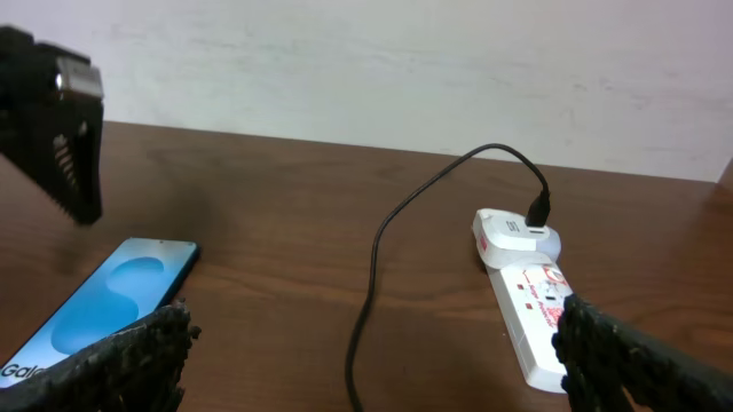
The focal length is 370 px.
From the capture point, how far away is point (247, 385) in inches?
9.89

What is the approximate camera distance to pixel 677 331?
1.032 ft

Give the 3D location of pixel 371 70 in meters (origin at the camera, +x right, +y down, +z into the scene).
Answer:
(0.012, -0.193, 0.534)

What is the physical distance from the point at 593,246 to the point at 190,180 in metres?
0.49

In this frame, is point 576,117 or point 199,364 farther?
point 576,117

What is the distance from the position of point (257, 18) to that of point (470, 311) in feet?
1.53

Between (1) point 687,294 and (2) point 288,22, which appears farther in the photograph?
(2) point 288,22

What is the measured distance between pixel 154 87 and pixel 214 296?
1.404 ft

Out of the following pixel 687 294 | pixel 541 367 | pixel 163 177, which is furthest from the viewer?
pixel 163 177

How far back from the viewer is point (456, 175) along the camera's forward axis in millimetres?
539

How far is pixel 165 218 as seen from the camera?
0.41 meters

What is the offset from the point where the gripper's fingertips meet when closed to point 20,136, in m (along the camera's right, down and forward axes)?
(-0.168, -0.068, 0.086)

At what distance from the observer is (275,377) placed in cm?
25.7

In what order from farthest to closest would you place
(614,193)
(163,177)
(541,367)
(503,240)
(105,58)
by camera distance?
(105,58) > (614,193) > (163,177) > (503,240) > (541,367)

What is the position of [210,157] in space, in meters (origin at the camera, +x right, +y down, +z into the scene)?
(-0.222, -0.068, 0.537)

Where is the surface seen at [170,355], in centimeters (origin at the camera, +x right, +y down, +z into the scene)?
(-4.6, 3.6, 8.7)

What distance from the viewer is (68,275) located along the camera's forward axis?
0.33 metres

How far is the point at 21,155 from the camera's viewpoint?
0.605ft

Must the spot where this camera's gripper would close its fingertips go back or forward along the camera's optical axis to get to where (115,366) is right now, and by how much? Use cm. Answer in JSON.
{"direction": "back", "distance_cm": 2.5}

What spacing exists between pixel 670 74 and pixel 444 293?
0.46 meters

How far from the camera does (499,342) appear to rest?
294 mm

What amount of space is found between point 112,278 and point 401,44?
437mm

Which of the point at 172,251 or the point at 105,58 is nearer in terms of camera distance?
the point at 172,251

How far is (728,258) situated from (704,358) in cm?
19.1

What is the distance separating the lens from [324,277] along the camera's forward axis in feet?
1.13

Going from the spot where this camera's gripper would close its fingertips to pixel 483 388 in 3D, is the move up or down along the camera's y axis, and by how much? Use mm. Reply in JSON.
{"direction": "down", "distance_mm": 95}

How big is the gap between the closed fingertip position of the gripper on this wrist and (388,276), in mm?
259
